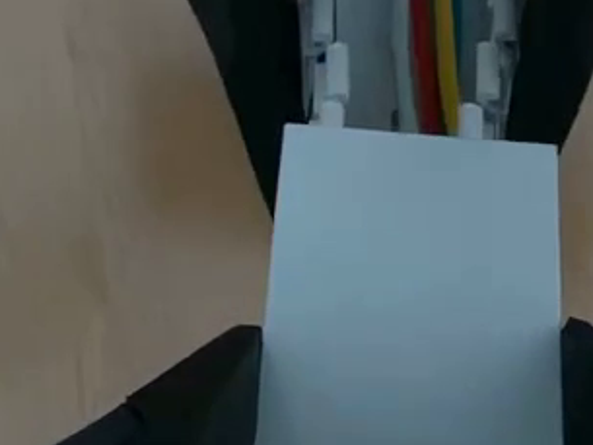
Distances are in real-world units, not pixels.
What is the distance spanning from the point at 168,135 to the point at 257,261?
0.046 meters

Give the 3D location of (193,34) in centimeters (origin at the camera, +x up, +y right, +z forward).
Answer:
(5.6, -3.0, 19.3)

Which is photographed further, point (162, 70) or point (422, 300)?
point (162, 70)

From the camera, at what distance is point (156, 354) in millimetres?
157

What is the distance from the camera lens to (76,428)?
0.496 ft

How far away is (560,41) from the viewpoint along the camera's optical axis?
119mm

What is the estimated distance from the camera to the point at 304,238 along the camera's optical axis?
0.112m

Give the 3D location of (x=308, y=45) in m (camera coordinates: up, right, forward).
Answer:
(0.035, 0.003, 0.126)

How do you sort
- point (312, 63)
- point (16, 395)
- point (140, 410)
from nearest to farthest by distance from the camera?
1. point (140, 410)
2. point (312, 63)
3. point (16, 395)

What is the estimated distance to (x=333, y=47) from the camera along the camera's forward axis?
4.79 inches

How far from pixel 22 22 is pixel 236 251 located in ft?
0.331

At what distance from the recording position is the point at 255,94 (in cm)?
13.2

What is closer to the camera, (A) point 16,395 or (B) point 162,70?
(A) point 16,395

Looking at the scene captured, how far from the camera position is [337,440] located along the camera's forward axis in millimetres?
101

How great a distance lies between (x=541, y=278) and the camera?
0.108m

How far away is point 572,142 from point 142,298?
12.3 centimetres

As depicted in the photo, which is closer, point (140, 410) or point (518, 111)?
point (140, 410)

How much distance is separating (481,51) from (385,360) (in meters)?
0.063

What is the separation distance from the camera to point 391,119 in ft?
0.408

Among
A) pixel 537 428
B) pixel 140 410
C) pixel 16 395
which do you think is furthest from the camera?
pixel 16 395

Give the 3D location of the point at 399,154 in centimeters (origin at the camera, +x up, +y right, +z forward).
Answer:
(1.3, 1.9, 11.7)

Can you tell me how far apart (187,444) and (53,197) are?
0.404ft
